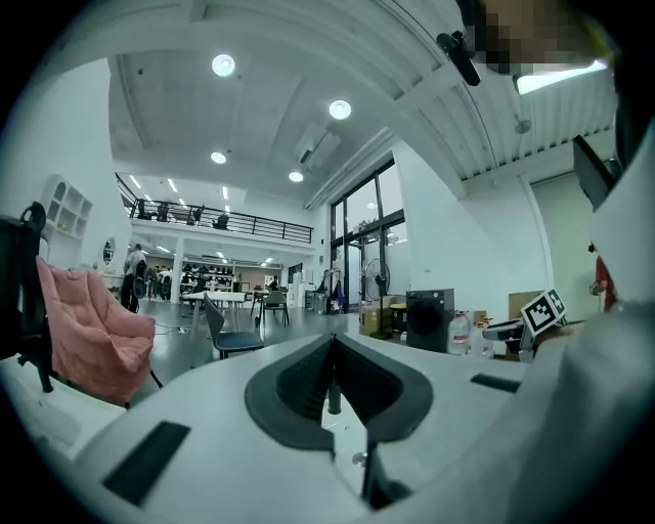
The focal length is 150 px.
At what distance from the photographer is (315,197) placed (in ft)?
19.494

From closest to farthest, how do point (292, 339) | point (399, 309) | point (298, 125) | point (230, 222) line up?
point (292, 339)
point (399, 309)
point (298, 125)
point (230, 222)

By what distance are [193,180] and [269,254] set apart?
4488mm

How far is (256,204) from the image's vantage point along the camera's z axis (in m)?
5.819

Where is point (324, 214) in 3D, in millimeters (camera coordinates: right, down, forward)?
(-209, -1815, 6079)

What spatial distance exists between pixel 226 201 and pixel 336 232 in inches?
228.72

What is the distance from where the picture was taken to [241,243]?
505.1 centimetres

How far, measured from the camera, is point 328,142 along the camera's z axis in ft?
12.811

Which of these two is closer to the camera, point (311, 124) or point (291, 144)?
point (311, 124)

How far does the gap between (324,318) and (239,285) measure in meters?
3.677

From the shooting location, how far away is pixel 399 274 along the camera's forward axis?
136.73 inches

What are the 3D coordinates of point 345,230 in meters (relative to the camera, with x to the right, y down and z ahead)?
(0.535, -1.001, 5.329)

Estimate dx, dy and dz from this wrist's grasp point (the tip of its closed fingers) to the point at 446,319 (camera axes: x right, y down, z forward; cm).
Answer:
(147.7, 72.1, 150.7)

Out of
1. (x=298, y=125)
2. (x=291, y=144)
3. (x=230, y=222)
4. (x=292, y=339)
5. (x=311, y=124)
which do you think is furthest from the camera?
(x=230, y=222)

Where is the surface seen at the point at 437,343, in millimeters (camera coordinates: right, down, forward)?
(1386, 1089, 1610)

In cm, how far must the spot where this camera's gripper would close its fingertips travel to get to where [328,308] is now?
484.8

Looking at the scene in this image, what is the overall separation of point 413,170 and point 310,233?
15.742 ft

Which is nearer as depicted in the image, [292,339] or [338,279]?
[292,339]

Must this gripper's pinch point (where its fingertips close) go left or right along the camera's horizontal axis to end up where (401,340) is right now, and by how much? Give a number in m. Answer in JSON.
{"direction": "right", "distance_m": 1.158}

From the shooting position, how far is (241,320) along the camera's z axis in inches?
122.02

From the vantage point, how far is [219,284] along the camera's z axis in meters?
4.893

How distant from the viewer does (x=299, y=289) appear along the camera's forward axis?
20.001 feet

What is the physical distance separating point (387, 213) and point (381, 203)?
41.0 cm

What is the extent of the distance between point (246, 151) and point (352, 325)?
6566 mm

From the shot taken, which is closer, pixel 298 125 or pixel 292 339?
pixel 292 339

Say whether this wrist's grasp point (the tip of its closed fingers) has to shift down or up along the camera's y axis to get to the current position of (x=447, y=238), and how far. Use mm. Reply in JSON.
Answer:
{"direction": "up", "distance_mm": 405}

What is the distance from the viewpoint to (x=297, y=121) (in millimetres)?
3679
